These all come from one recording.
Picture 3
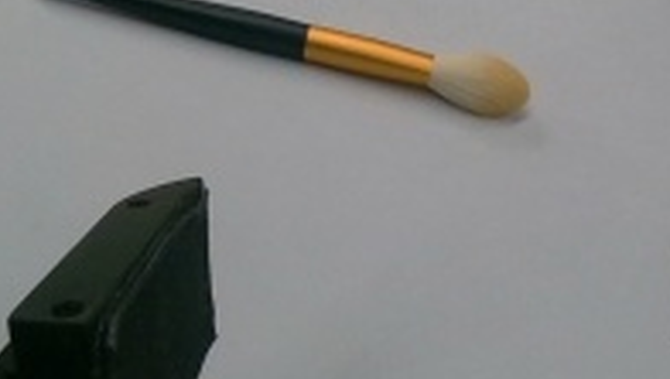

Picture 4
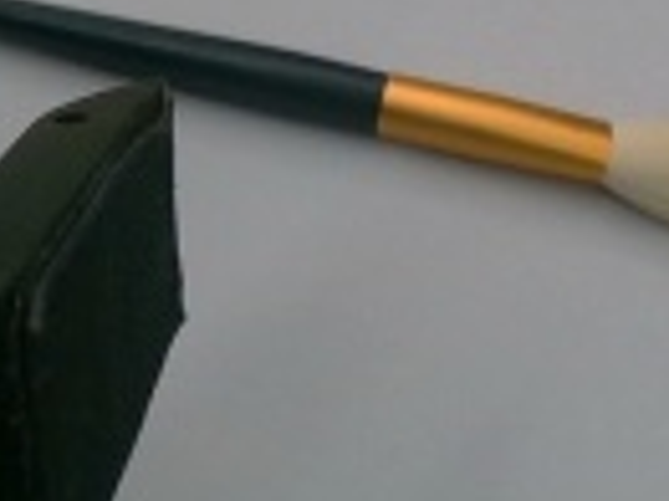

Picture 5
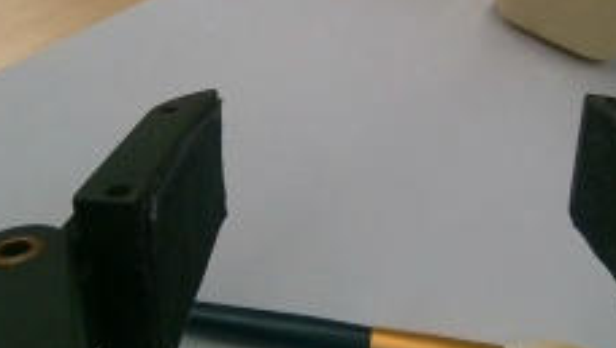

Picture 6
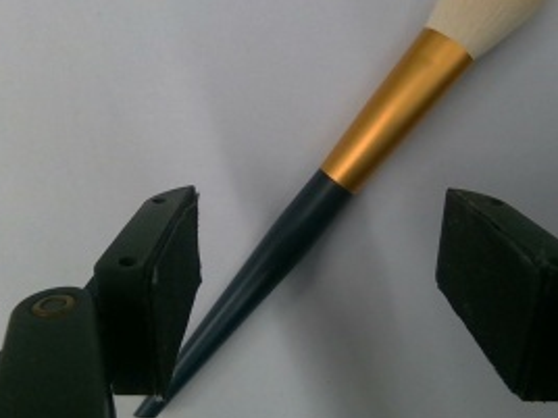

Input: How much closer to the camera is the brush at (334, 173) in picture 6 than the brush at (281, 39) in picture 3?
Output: 5.7 in.
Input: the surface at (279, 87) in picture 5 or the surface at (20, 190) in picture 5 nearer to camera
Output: The surface at (20, 190) in picture 5.
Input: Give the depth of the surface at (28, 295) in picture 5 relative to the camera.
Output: 2.5 in.
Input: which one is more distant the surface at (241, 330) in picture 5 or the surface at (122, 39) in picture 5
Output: The surface at (122, 39) in picture 5.
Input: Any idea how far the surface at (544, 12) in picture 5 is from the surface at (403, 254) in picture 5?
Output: 6.7 in.
